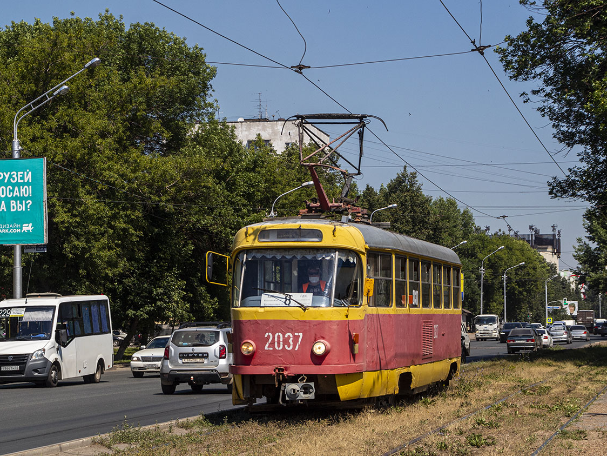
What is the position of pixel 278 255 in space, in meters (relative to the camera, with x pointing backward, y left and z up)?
(-12.84, 0.38, -0.42)

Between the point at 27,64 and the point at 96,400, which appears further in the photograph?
the point at 27,64

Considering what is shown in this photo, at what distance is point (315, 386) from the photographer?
12305 millimetres

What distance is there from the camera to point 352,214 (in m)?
17.2

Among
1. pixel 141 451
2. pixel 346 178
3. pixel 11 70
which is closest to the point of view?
pixel 141 451

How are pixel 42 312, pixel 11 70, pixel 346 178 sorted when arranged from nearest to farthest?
pixel 346 178 → pixel 42 312 → pixel 11 70

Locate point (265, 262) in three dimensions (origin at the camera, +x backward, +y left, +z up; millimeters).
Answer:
(-12834, 586, -532)

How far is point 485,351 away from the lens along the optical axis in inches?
1919

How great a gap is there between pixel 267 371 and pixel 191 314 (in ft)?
98.0

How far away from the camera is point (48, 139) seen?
31.0m

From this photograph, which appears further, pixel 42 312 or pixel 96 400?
pixel 42 312

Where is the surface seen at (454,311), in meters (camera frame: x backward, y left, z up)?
(-18.62, -3.37, -1.87)

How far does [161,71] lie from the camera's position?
41.4 metres

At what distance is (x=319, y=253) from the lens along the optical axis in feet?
41.7

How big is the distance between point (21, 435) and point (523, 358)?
23.1 meters

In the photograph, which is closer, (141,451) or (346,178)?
(141,451)

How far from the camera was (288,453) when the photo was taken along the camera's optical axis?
9171 mm

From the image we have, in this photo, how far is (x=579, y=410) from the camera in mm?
14317

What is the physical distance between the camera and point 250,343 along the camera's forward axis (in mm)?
12482

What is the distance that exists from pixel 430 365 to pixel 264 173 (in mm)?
32913

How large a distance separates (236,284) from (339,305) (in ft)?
5.61

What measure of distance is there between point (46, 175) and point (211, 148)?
18067 millimetres

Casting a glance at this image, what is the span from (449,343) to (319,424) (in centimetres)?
694
